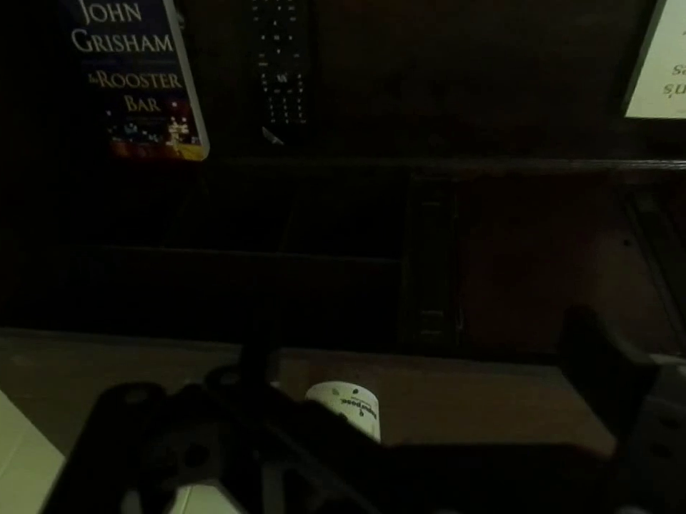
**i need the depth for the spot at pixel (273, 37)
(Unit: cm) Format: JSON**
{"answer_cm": 45.3}

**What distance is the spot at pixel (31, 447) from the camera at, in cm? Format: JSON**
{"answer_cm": 67.4}

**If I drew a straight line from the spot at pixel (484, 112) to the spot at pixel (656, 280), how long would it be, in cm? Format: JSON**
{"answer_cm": 21.1}

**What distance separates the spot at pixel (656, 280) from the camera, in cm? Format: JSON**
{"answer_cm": 44.0}

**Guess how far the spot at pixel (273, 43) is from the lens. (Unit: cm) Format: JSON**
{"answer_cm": 45.8}

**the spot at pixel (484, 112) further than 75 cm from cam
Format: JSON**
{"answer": false}

